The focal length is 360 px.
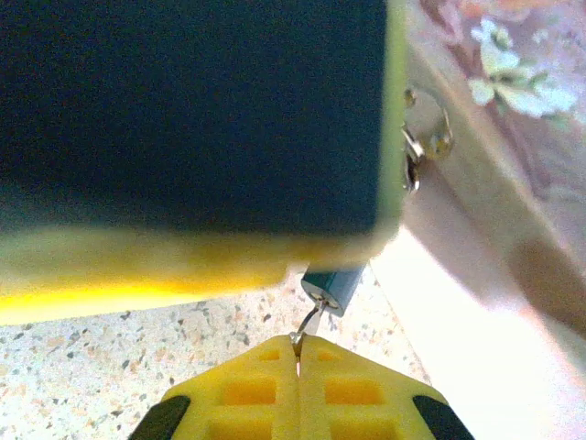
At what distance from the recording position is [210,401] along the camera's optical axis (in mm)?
63

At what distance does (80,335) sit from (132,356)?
0.067 ft

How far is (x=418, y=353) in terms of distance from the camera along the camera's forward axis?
0.143m

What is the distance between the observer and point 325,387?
0.069 m

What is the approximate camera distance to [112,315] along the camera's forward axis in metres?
0.133

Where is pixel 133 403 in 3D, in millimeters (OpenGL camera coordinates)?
(-55, -62, -122)

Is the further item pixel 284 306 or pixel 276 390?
pixel 284 306

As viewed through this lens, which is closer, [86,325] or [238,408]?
[238,408]

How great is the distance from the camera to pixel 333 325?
0.144 m

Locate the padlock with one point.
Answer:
[331,286]

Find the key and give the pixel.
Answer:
(308, 327)

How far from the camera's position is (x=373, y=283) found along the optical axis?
154 millimetres

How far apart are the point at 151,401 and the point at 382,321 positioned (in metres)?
0.092

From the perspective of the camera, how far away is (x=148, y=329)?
0.133 m

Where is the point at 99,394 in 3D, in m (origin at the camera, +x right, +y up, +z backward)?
(-0.067, -0.059, -0.122)

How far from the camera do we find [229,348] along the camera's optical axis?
134 millimetres

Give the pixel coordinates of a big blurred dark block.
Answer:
[183,110]

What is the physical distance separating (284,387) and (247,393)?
1.1 centimetres

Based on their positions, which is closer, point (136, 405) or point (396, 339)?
point (136, 405)
